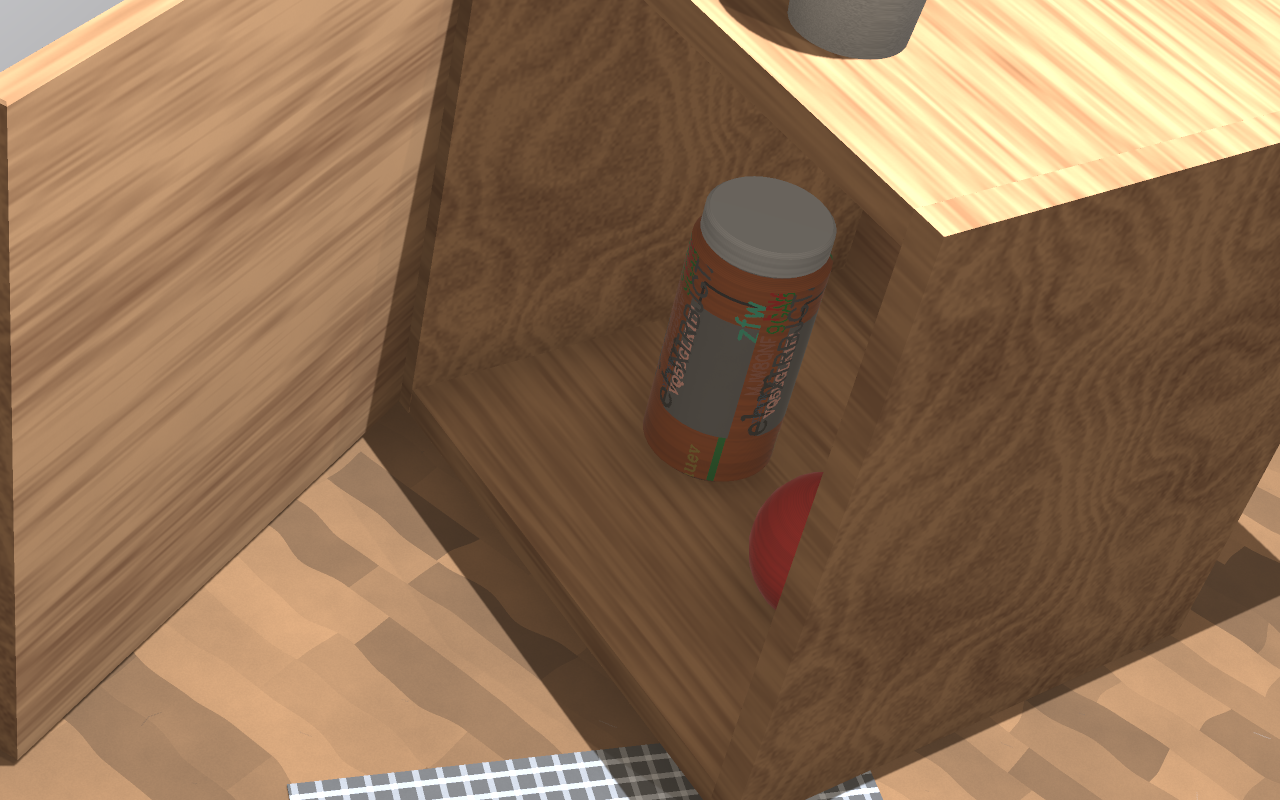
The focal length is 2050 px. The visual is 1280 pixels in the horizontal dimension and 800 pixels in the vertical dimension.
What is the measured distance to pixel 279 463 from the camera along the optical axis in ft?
3.163

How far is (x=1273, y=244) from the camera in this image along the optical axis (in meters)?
0.827

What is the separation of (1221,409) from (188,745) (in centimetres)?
47.6

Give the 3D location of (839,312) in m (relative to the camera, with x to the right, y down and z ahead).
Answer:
(0.115, -0.050, 1.174)

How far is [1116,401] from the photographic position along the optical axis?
0.840m

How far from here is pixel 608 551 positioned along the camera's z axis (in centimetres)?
99.6

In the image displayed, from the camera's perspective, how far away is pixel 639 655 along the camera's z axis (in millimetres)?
950

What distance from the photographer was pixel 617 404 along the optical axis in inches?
42.45

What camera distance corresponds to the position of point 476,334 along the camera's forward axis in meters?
1.056

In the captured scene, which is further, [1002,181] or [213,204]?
[213,204]

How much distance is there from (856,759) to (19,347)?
0.422 metres

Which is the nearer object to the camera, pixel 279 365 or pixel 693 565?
pixel 279 365

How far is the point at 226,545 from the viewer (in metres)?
0.952

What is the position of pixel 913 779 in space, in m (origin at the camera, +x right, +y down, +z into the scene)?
(0.127, 0.176, 0.948)

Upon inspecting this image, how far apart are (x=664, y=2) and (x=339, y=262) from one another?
219mm

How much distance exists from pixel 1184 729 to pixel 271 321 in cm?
48.5

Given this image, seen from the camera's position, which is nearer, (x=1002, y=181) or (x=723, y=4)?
(x=1002, y=181)
